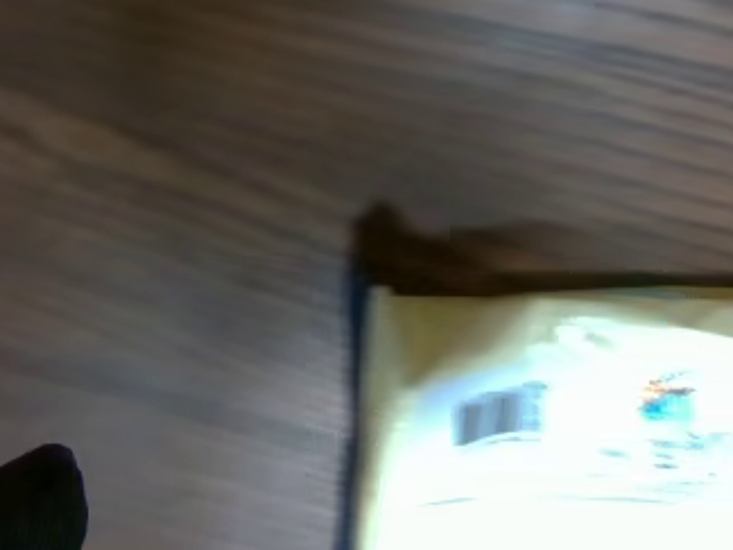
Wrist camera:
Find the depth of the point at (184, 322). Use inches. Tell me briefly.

The z-distance from the camera to the point at (184, 322) is 8.4 inches.

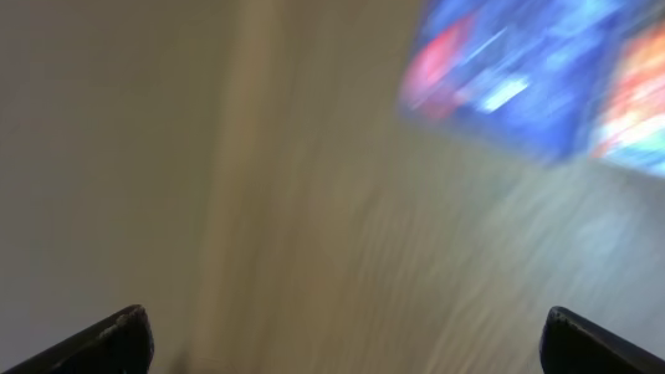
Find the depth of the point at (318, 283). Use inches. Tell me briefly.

The z-distance from the camera to the point at (318, 283) is 18.1 inches.

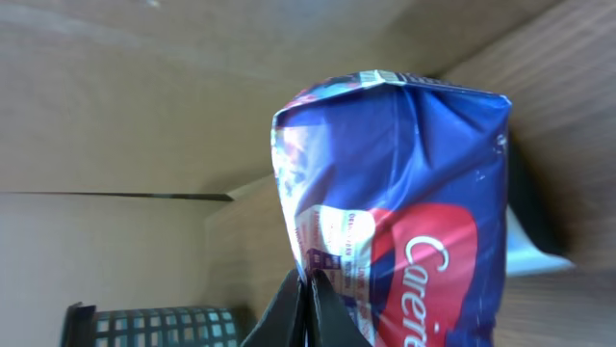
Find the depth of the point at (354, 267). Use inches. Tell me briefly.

The z-distance from the camera to the point at (354, 267) is 3.4 inches.

